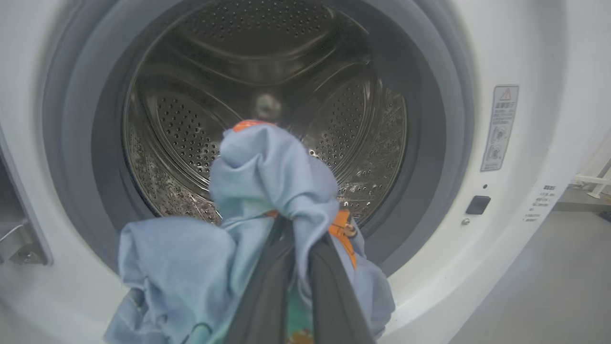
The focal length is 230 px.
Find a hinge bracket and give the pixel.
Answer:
(19, 243)

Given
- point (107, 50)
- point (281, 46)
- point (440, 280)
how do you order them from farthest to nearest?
point (281, 46)
point (440, 280)
point (107, 50)

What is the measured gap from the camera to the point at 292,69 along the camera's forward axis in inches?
17.05

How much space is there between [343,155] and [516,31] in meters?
0.40

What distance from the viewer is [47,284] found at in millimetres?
177

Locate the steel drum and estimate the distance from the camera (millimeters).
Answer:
(267, 71), 427 millimeters

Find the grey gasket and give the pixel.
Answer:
(429,143)

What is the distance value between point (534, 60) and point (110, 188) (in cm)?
34.0

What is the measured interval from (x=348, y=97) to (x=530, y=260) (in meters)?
1.04

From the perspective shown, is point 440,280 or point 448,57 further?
point 440,280

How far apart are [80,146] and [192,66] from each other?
1.034 ft

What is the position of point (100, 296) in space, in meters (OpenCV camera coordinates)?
(-0.173, 0.110, 0.194)

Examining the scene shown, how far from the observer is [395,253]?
25.2 centimetres

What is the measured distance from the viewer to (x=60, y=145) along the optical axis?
13.7 centimetres

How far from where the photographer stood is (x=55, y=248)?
167 millimetres

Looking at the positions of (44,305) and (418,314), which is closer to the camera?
(44,305)

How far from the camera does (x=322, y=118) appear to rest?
49.8 cm

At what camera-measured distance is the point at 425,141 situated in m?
0.22

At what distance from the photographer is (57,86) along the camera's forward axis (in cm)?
12.2

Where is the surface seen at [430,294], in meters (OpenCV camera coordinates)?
(0.152, 0.153, 0.281)
